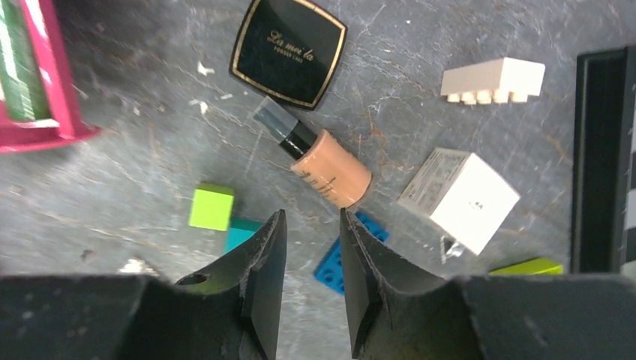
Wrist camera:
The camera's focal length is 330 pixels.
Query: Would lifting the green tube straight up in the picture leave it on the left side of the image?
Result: yes
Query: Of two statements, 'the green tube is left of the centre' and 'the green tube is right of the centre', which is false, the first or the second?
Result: the second
